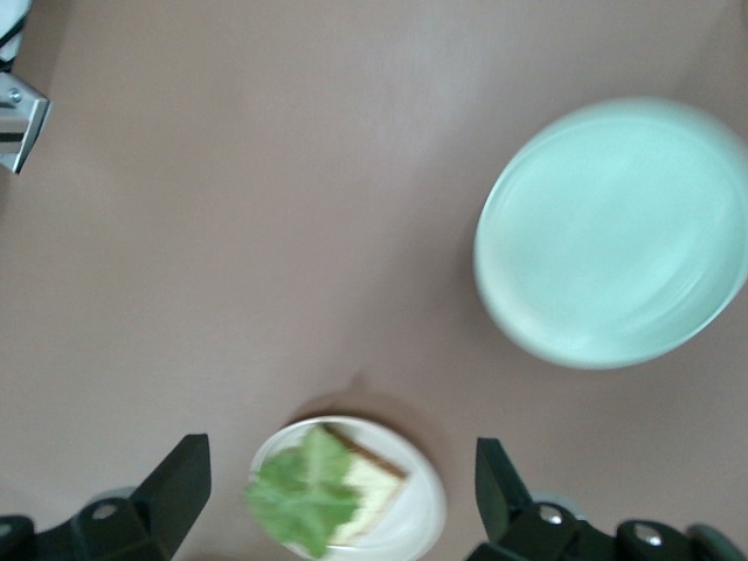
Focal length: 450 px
(1) Is the leaf near 299,499 leftwards compared to the claw?
Solution: Yes.
(2) How much reach is still needed along the approach axis to get level with the leaf near 299,499?
Solution: That'd be 274 millimetres.
(3) In the wrist cam, what up/down offset separates the end effector's pointing axis from the leaf near 299,499?
Solution: Shift 194 millimetres down to line up.
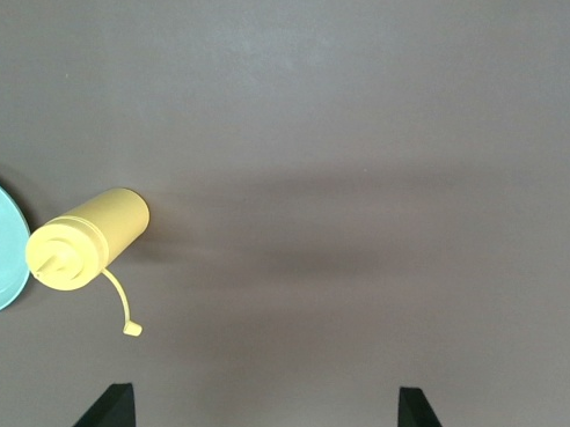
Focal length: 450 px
(4) Is the yellow squeeze bottle near 72,249 leftwards compared to the claw?
Solution: Yes.
(5) How much reach is still needed along the approach axis to get level with the yellow squeeze bottle near 72,249?
Solution: That'd be 215 millimetres.
(6) In the wrist cam, what up/down offset separates the end effector's pointing axis from the yellow squeeze bottle near 72,249?
Solution: Shift 22 millimetres up to line up.
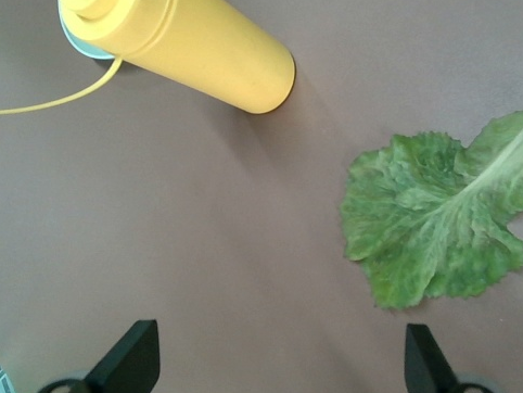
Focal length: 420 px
(7) Is the yellow squeeze bottle near 129,2 leftwards compared to the claw?
Solution: Yes.
(8) How much reach is still needed along the approach axis to get level with the green lettuce leaf near 428,206?
Solution: That'd be 116 millimetres.
(9) In the wrist cam, what up/down offset separates the end effector's pointing axis from the green lettuce leaf near 428,206?
Solution: Shift 29 millimetres up to line up.
